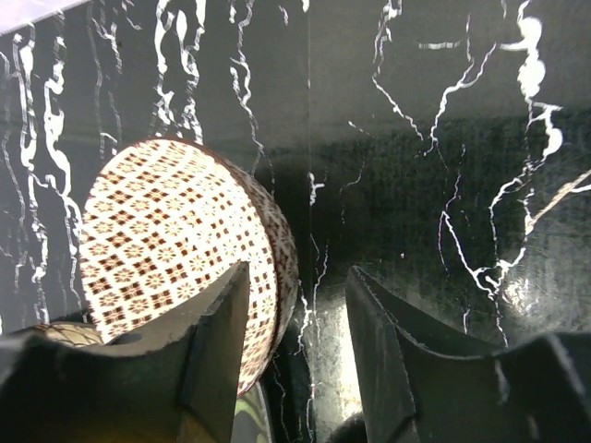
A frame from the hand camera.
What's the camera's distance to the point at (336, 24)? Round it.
17cm
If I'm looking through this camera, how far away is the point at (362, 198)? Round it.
17cm
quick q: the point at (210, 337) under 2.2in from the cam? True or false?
false
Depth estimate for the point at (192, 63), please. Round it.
21cm
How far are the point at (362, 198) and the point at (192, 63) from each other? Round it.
13cm
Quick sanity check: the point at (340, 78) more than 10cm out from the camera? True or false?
true
